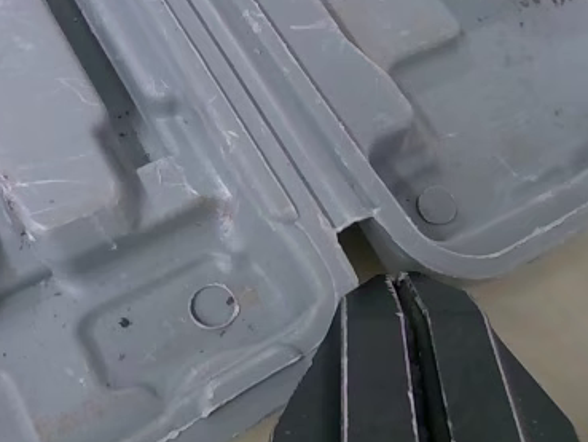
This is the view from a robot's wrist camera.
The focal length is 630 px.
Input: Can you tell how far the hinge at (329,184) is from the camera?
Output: around 104 mm
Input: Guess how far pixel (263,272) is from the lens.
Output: around 109 mm
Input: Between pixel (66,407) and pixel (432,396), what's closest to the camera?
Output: pixel (432,396)
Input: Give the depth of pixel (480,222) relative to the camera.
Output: around 122 mm
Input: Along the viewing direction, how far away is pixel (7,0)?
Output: around 119 mm
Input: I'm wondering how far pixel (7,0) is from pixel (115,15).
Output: around 19 mm
